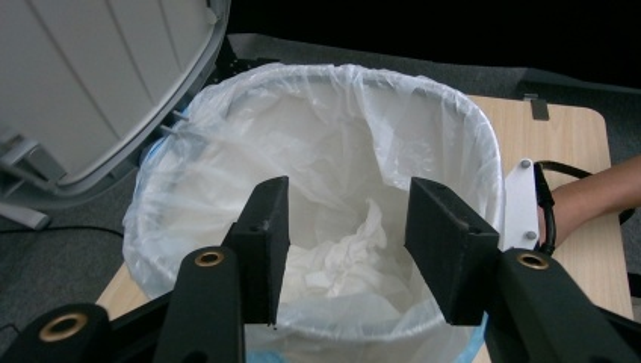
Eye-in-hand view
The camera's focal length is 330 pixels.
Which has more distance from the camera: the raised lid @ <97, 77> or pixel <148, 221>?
I think pixel <148, 221>.

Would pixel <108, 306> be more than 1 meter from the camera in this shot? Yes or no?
No.

